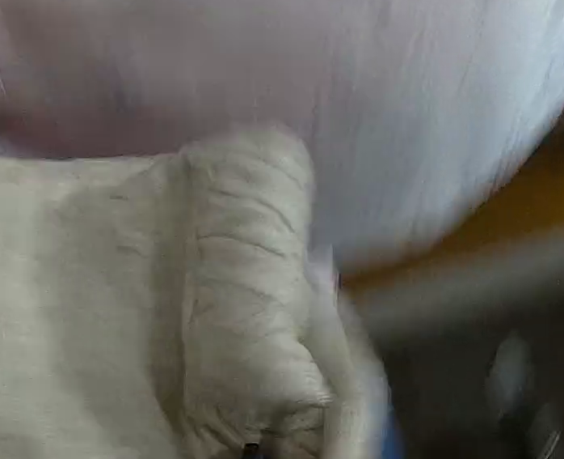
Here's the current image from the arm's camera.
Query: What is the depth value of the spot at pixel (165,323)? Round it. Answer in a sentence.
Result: In this image, the depth of the spot at pixel (165,323) is roughly 13cm.
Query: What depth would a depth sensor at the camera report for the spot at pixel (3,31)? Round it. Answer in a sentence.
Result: The estimated depth of the spot at pixel (3,31) from the camera is 17cm.
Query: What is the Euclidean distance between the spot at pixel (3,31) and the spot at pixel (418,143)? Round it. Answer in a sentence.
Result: Going straight from the spot at pixel (3,31) to the spot at pixel (418,143) covers 24cm.
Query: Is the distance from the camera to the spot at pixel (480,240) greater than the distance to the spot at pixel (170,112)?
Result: yes
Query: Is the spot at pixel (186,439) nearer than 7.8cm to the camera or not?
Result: no
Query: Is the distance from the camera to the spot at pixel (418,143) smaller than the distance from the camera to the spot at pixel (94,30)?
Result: no
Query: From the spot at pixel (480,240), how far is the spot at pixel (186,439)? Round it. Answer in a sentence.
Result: The vector from the spot at pixel (480,240) to the spot at pixel (186,439) has a length of 147cm.
